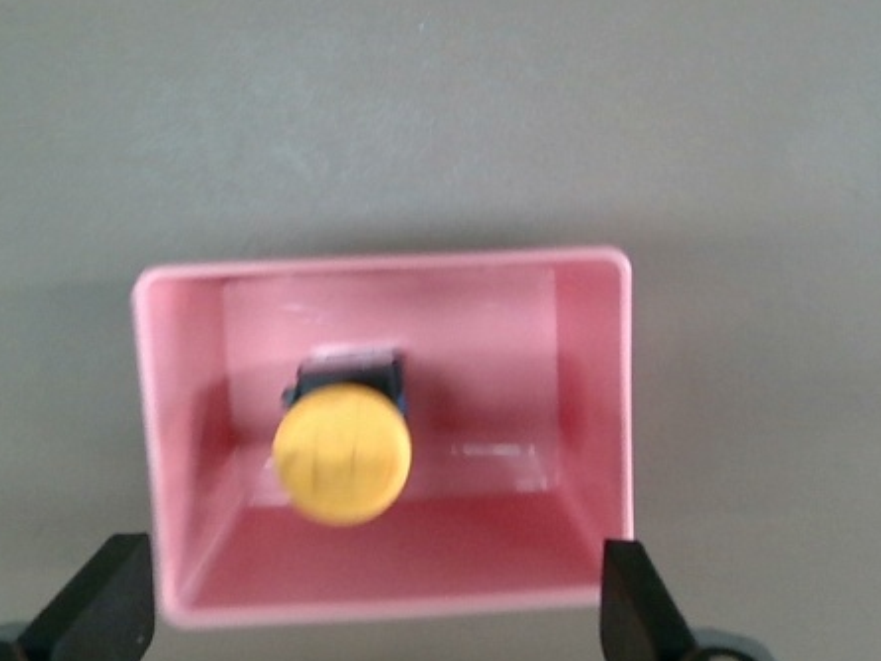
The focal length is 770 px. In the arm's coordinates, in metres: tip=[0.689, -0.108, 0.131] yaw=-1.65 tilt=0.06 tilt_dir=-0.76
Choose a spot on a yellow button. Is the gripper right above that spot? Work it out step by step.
Yellow button: pixel (343, 446)
Where the gripper would land: (387, 479)
Offset right in the picture ≈ -0.012 m
Offset up in the picture ≈ 0.009 m
Picture right, in the arm's axes = (cos(yaw), sin(yaw)) = (cos(-1.65), sin(-1.65)) = (-0.079, -0.997)
Picture up, in the arm's axes = (-sin(yaw), cos(yaw)) = (0.997, -0.079)
Move = offset right * picture right + offset up * picture up = -0.012 * (-0.079, -0.997) + 0.009 * (0.997, -0.079) = (0.010, 0.011) m
Goal = tip + move = (0.689, -0.108) + (0.010, 0.011) = (0.699, -0.097) m
Distance to move = sqrt(0.010^2 + 0.011^2) = 0.015 m
Lined up (within 0.02 m)? 0.015 < 0.02, so yes
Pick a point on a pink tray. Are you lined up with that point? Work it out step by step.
Pink tray: pixel (511, 337)
Where the gripper would land: (387, 479)
Offset right in the picture ≈ 0.047 m
Offset up in the picture ≈ 0.028 m
Picture right, in the arm's axes = (cos(yaw), sin(yaw)) = (cos(-1.65), sin(-1.65)) = (-0.079, -0.997)
Picture up, in the arm's axes = (-sin(yaw), cos(yaw)) = (0.997, -0.079)
Move = offset right * picture right + offset up * picture up = 0.047 * (-0.079, -0.997) + 0.028 * (0.997, -0.079) = (0.024, -0.049) m
Goal = tip + move = (0.689, -0.108) + (0.024, -0.049) = (0.713, -0.157) m
Distance to move = sqrt(0.024^2 + (-0.049)^2) = 0.055 m
Lined up (within 0.02 m)? 0.055 >= 0.02, so no
